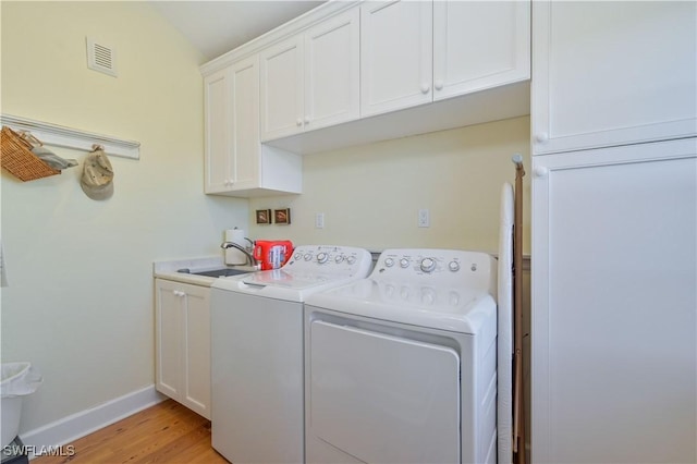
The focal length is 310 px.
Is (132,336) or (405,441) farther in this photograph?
(132,336)

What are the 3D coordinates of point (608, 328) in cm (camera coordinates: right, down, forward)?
(87, 32, 104)

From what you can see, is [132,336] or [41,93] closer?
[41,93]

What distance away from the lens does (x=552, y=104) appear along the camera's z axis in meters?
1.11

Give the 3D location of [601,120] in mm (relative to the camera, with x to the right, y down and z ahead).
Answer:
(841, -371, 1030)

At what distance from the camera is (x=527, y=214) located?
153cm

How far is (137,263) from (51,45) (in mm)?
1285

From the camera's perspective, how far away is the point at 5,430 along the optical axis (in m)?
1.39

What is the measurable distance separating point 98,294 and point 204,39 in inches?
74.1

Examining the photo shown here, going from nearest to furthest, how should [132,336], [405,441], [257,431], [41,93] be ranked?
[405,441] < [257,431] < [41,93] < [132,336]

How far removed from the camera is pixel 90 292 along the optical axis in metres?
1.84

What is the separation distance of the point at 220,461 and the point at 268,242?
1.25 meters

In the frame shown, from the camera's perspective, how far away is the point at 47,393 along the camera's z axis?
1675 mm

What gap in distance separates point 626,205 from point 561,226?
0.19 metres

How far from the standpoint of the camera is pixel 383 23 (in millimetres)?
1498

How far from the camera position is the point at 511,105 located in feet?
4.63

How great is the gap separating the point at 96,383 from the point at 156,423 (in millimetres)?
424

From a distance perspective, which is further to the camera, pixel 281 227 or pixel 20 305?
pixel 281 227

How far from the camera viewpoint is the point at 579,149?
3.50 ft

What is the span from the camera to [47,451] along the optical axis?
5.35ft

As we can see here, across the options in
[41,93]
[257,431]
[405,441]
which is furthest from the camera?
[41,93]

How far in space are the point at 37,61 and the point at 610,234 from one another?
8.97 ft

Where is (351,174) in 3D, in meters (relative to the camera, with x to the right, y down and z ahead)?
(0.02, -0.39, 2.09)
